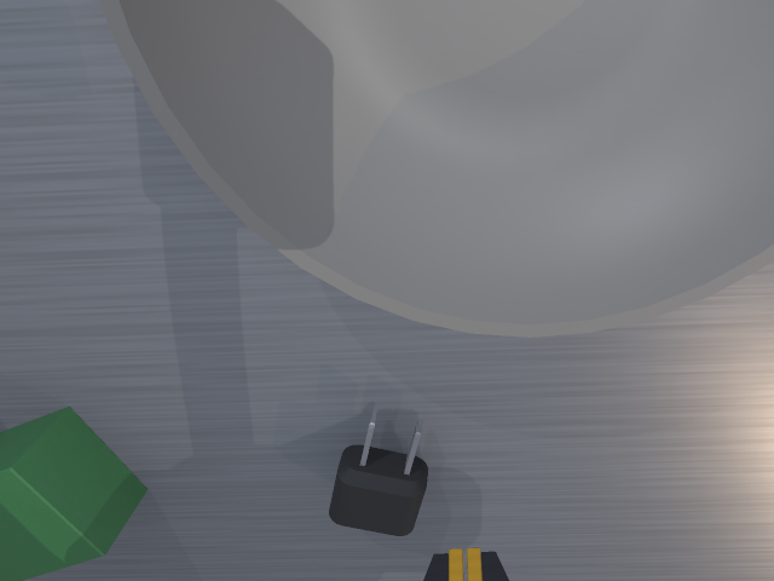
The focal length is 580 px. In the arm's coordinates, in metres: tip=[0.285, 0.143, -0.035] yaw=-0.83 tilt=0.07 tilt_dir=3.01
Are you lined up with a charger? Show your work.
Charger: pixel (379, 487)
Where the gripper would land: (470, 371)
Offset right in the picture ≈ -0.026 m
Offset up in the picture ≈ -0.028 m
Picture right, in the arm's axes = (cos(yaw), sin(yaw)) = (cos(-0.83), sin(-0.83)) = (0.675, -0.738)
Picture up, in the arm's axes = (-sin(yaw), cos(yaw)) = (0.738, 0.675)
Move = offset right × picture right + offset up × picture up = -0.026 × (0.675, -0.738) + (-0.028) × (0.738, 0.675) = (-0.038, 0.000) m
New position = tip + move = (0.285, 0.143) + (-0.038, 0.000) = (0.247, 0.143) m
Length of the move = √((-0.038)² + 0.000²) = 0.038 m
Lined up (within 0.02 m)? 0.038 ≥ 0.02, so no
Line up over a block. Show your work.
Block: pixel (40, 499)
Where the gripper would land: (470, 371)
Offset right in the picture ≈ -0.114 m
Offset up in the picture ≈ -0.022 m
Picture right, in the arm's axes = (cos(yaw), sin(yaw)) = (cos(-0.83), sin(-0.83)) = (0.675, -0.738)
Picture up, in the arm's axes = (-sin(yaw), cos(yaw)) = (0.738, 0.675)
Move = offset right × picture right + offset up × picture up = -0.114 × (0.675, -0.738) + (-0.022) × (0.738, 0.675) = (-0.093, 0.069) m
New position = tip + move = (0.285, 0.143) + (-0.093, 0.069) = (0.192, 0.212) m
Length of the move = √((-0.093)² + 0.069²) = 0.116 m
Lined up to begin with (within 0.02 m)? 0.116 ≥ 0.02, so no
